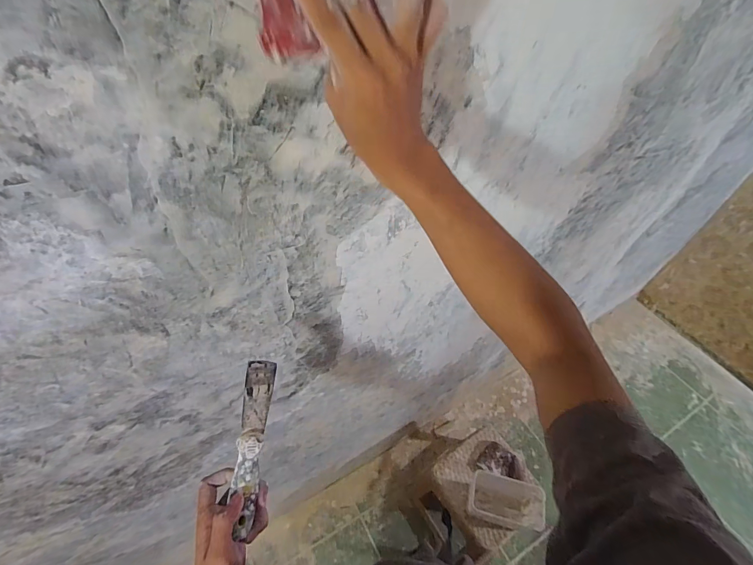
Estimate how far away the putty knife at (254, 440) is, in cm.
44.9
